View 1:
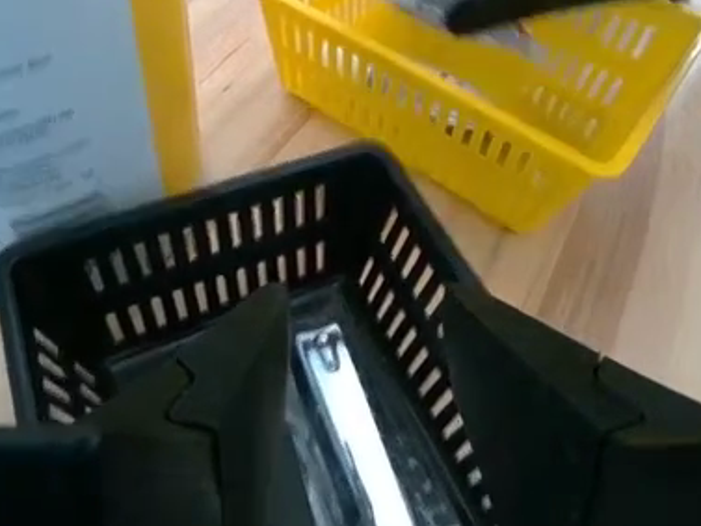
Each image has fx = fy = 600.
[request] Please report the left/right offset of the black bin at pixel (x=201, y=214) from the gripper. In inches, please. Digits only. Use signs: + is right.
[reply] -1.7
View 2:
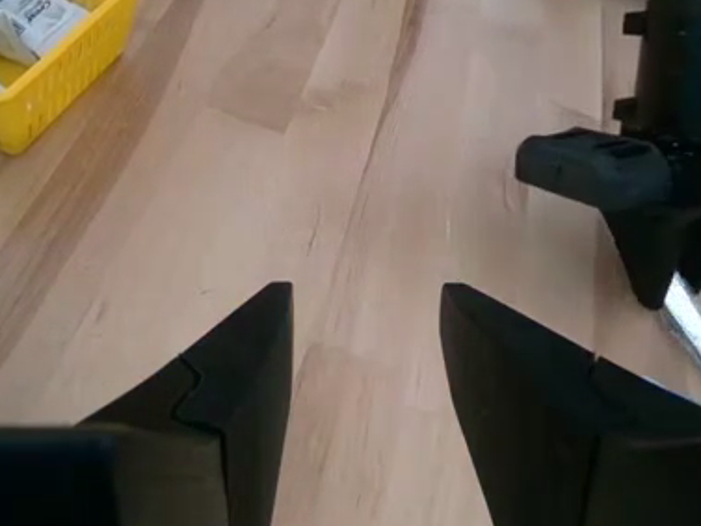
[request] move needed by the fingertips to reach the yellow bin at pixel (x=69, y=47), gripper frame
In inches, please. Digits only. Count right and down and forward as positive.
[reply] -4.4, -1.3, 6.3
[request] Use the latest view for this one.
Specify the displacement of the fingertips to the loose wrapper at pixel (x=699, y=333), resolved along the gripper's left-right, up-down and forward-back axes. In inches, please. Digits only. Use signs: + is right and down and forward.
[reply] 7.3, 4.2, 6.6
